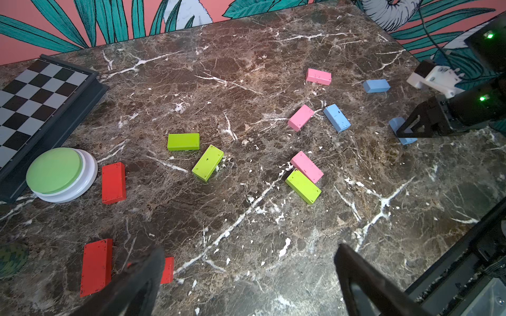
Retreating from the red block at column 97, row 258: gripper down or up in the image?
Up.
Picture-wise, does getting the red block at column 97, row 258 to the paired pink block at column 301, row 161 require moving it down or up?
Up.
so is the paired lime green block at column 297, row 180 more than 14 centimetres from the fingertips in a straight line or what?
Yes.
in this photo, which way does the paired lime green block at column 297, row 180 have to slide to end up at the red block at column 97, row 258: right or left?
Left.
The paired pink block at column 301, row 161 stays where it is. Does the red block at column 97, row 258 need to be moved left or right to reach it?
Right.
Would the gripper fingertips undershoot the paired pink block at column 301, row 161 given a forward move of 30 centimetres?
No.
